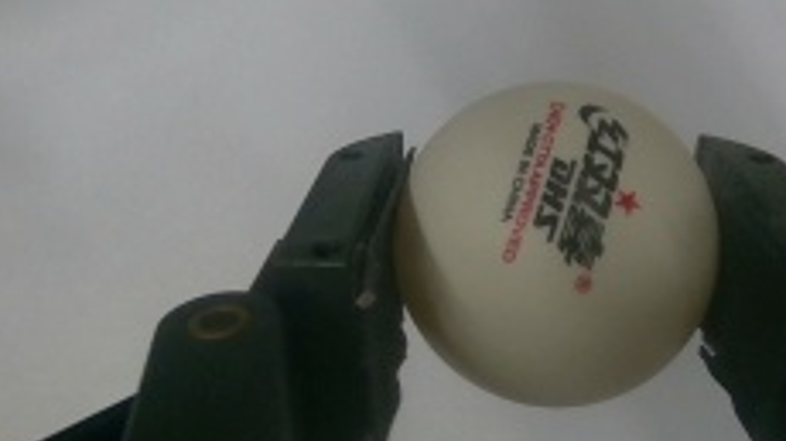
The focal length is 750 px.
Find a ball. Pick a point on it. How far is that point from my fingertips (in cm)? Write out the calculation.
Where the fingertips would meet: at (532, 200), depth ≈ 11.2 cm
Ball: at (558, 210), depth ≈ 8.4 cm
Forward = object depth − fingertip depth = 8.4 − 11.2 = -2.8 cm
Right of the fingertips ≈ 0.1 cm
Down from the fingertips ≈ 0.0 cm
Total distance = √(forward² + right² + down²) = √((-2.8)² + 0.1² + 0.0²) = 2.8 cm
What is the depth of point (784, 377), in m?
0.076
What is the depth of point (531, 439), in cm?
24.6
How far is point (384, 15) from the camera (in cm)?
26.7
